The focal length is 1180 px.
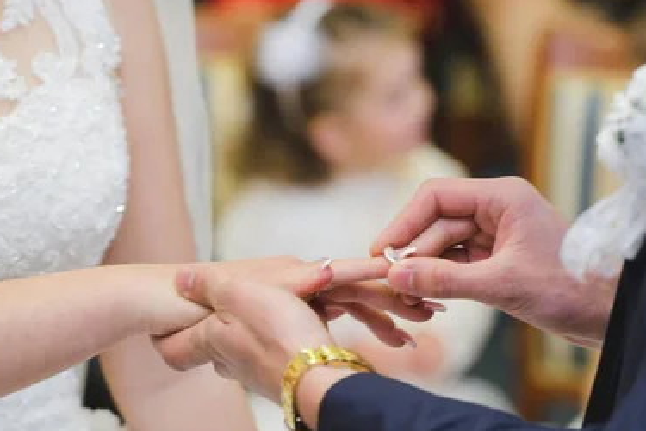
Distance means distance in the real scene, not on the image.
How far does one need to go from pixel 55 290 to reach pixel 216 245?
5.88 ft

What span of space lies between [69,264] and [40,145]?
0.14m

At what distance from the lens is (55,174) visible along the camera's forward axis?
4.18 feet

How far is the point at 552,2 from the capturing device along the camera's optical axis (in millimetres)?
2934

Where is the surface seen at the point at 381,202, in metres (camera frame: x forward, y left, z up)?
(2.91, -0.14, 0.03)

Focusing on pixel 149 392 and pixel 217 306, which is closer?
pixel 217 306

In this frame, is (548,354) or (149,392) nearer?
(149,392)

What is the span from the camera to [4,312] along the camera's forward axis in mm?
1143

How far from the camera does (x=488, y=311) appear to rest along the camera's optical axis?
283 cm

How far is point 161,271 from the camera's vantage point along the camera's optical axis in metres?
1.21

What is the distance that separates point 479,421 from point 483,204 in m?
0.41

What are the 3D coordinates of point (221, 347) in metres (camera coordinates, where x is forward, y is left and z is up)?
(1.10, 0.09, -0.12)

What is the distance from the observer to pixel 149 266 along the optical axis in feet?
3.99

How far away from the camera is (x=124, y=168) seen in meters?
1.32

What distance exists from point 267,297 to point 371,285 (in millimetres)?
207

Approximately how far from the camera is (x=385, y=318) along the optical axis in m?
1.26

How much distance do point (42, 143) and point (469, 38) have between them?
1.92 m

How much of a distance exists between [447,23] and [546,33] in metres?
0.34

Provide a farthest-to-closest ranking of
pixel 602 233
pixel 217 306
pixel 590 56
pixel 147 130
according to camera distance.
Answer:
pixel 590 56, pixel 147 130, pixel 217 306, pixel 602 233

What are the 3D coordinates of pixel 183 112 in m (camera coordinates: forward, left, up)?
(1.59, 0.19, 0.14)

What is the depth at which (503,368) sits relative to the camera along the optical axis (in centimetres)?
297

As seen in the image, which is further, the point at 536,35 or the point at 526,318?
the point at 536,35

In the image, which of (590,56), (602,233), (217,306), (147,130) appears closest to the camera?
(602,233)
